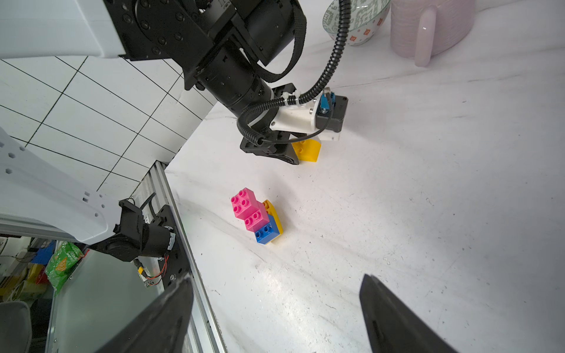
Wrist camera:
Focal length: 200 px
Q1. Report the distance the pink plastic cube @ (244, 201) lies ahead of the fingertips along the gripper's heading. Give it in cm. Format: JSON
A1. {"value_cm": 18.0}

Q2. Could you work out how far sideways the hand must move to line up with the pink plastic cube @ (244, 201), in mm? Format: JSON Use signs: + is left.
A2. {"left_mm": 46}

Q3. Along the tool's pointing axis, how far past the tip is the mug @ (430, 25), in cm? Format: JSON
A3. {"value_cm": 23.7}

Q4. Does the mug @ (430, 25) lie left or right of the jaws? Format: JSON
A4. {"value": "right"}

